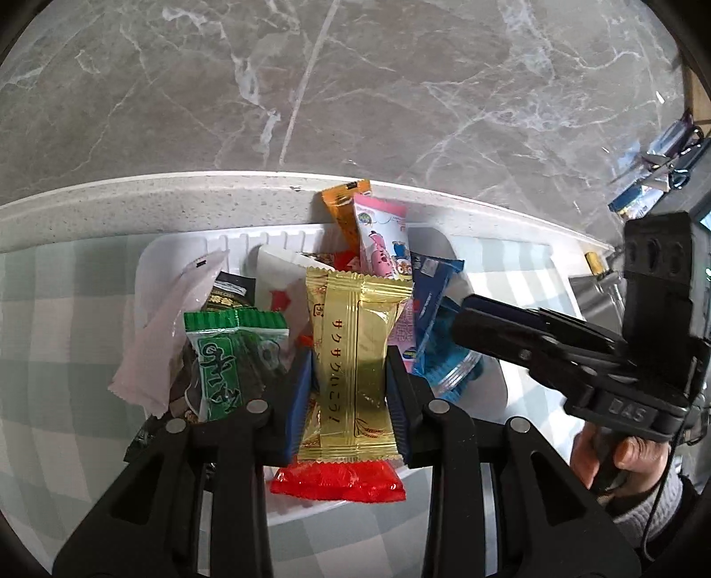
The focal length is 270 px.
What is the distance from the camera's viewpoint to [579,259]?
663mm

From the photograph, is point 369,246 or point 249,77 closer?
point 249,77

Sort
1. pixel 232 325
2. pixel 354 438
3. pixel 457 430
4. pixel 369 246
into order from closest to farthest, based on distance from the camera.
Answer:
1. pixel 457 430
2. pixel 354 438
3. pixel 232 325
4. pixel 369 246

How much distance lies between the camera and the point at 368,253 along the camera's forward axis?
0.205m

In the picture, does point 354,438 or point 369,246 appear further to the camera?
point 369,246

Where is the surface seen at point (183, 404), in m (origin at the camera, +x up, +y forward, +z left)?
(-0.063, 0.121, 0.090)

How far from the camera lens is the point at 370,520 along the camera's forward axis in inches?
7.34

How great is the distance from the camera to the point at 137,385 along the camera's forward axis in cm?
11.3

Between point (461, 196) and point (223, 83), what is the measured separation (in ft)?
0.919

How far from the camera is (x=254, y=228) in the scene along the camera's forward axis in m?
0.212

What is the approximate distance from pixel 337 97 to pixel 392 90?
0.132ft

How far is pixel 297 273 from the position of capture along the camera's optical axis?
0.651 ft

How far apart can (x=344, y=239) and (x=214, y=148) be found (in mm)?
133

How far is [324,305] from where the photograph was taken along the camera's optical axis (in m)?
0.116

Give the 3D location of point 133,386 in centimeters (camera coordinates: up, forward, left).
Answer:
(-5.5, 11.1, 11.9)

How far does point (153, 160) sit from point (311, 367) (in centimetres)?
18.3

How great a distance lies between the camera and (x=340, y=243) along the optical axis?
24.2cm
